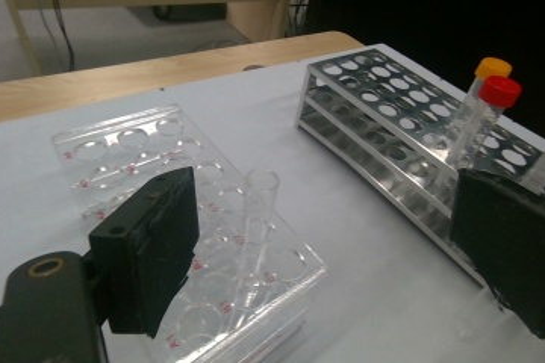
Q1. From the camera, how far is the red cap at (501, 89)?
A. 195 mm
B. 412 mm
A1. A

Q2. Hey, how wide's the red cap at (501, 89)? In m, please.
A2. 0.020 m

